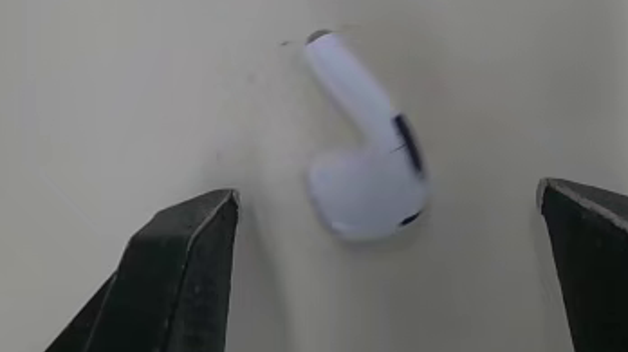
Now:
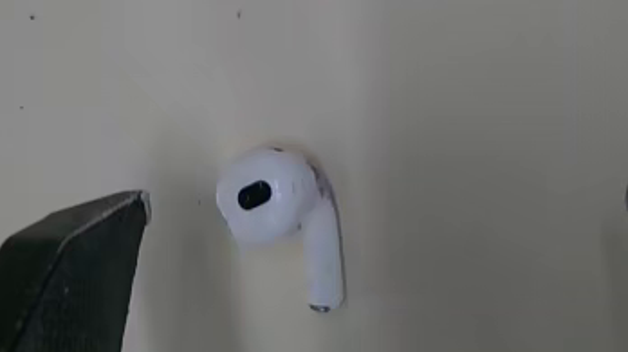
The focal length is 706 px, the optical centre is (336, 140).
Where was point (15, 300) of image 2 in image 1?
on the gripper
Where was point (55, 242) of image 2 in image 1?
on the gripper
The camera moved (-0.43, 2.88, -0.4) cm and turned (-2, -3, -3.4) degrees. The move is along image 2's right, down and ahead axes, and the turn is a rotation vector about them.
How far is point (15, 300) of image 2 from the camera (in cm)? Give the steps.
Same point in image 1: it moves with the camera, so can't triangulate
Depth by eye ≈ 6.6 cm
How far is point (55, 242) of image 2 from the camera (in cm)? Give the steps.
Same point in image 1: it moves with the camera, so can't triangulate
Depth by eye ≈ 7.5 cm
